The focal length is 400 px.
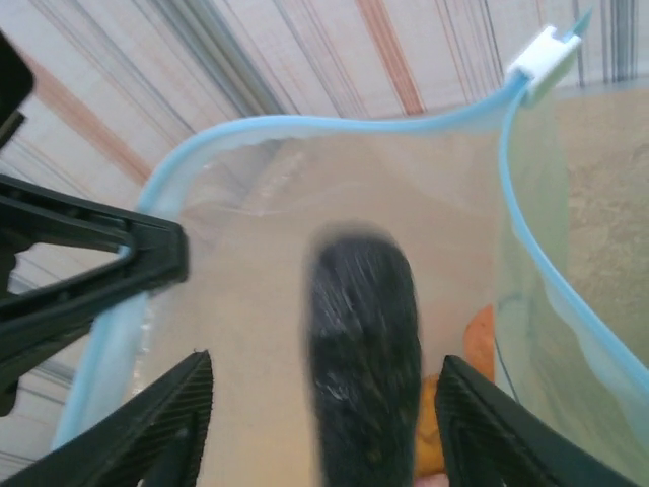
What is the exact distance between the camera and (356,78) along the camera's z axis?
0.634 metres

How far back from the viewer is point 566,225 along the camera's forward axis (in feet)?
1.210

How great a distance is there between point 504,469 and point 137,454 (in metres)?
0.060

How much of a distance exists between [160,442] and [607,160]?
45.6 cm

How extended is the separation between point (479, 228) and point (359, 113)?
36.1cm

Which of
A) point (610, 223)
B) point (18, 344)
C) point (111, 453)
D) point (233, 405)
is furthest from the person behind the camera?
point (233, 405)

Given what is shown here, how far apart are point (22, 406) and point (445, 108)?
720mm

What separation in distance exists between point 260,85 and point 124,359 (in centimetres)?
70.4

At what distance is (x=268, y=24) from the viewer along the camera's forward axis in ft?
2.053

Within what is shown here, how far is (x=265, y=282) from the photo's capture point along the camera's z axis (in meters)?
0.540

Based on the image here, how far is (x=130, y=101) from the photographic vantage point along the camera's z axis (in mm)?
602

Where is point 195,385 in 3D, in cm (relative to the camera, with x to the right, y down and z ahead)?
(-2.7, 3.0, 8.4)

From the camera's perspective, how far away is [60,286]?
10.3 cm

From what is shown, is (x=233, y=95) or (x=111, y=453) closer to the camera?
(x=111, y=453)

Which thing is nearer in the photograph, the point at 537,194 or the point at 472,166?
the point at 537,194

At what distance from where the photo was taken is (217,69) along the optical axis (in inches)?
27.62

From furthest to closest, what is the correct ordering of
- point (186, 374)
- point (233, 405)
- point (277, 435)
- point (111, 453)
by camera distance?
point (233, 405) > point (277, 435) > point (186, 374) > point (111, 453)

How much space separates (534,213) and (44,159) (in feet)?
1.965

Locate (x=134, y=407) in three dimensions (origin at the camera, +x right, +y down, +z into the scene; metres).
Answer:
(-0.033, 0.029, 0.070)

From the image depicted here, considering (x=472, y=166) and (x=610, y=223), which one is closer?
(x=610, y=223)

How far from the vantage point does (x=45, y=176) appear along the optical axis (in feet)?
1.728

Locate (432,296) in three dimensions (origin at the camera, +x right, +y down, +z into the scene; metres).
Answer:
(0.109, 0.055, 0.395)

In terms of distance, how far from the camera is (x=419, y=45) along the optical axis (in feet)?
1.773
